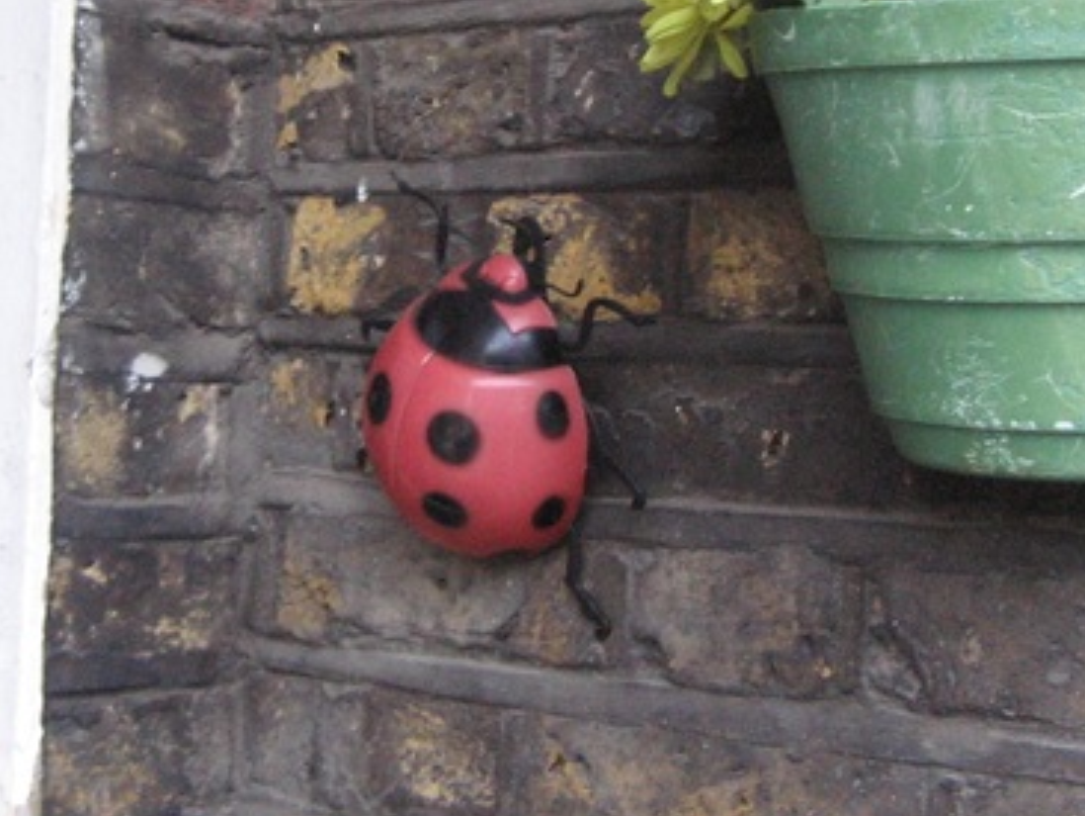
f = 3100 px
### how far away is the ladybug red shell from the camera in this shot
A. 193 centimeters B. 95 centimeters C. 135 centimeters
C. 135 centimeters

### Report the point-to-point distance between the ladybug red shell at pixel (478,413) and pixel (1003,176).
A. 94 centimeters B. 53 centimeters C. 30 centimeters D. 17 centimeters
C. 30 centimeters

### Who's farther from the camera here, pixel (1039,716) or pixel (280,612)?
A. pixel (280,612) B. pixel (1039,716)
A. pixel (280,612)

